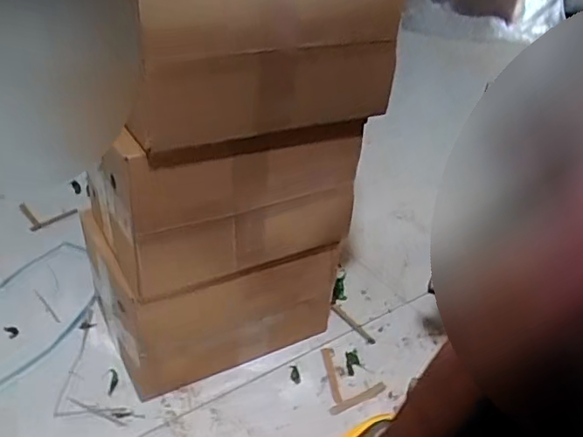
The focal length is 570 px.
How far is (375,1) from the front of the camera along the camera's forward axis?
104.6cm

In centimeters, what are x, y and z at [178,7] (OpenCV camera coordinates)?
(-9.2, -17.3, 47.0)

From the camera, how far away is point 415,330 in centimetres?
95.9

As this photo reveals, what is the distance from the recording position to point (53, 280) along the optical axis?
0.98 meters

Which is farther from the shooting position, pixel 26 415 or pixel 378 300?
pixel 378 300

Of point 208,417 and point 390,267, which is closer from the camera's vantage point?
point 208,417

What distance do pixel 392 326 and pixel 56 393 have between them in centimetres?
52.8

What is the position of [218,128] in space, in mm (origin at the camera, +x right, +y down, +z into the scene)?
(-86, -105, 670)

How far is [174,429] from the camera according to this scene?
0.75 m

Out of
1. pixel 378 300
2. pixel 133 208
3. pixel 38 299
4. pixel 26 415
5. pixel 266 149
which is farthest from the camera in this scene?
pixel 378 300

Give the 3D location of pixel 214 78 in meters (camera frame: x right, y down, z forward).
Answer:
(-0.076, -0.138, 0.563)

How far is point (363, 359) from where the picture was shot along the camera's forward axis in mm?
891

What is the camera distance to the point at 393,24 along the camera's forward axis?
117.5cm

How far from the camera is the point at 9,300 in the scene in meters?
0.92

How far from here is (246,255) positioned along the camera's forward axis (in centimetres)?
73.5

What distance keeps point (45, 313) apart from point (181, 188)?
1.489 ft

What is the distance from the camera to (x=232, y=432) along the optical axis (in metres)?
0.75

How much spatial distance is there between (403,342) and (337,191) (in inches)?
12.50

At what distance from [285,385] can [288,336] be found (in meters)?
0.08

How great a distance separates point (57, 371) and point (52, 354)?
0.146 feet

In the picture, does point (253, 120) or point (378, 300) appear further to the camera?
point (378, 300)

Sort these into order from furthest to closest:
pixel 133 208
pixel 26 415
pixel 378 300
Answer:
1. pixel 378 300
2. pixel 26 415
3. pixel 133 208

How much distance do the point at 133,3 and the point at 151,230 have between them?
0.25 m
